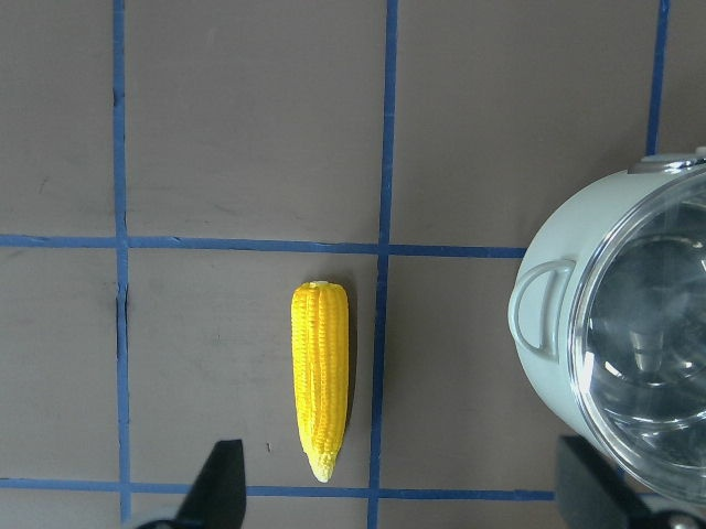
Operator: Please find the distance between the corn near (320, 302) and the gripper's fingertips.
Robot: ~273 millimeters
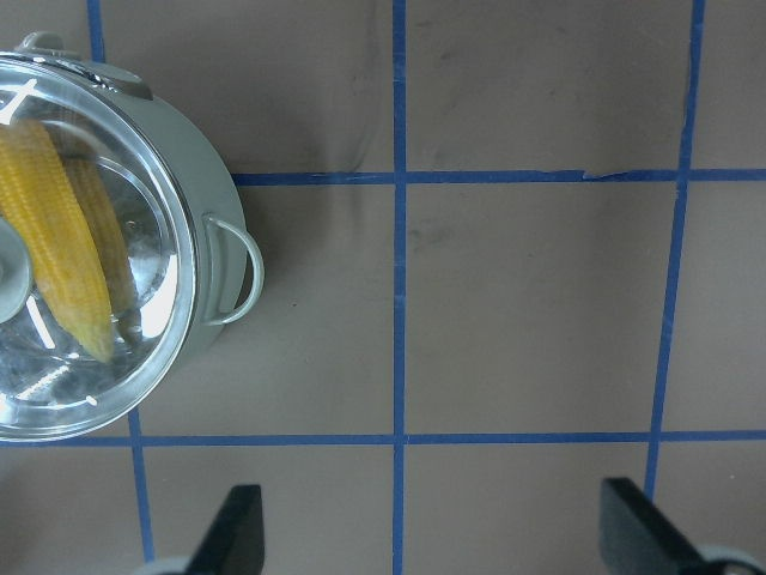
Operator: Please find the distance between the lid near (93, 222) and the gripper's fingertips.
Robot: ~351 millimeters
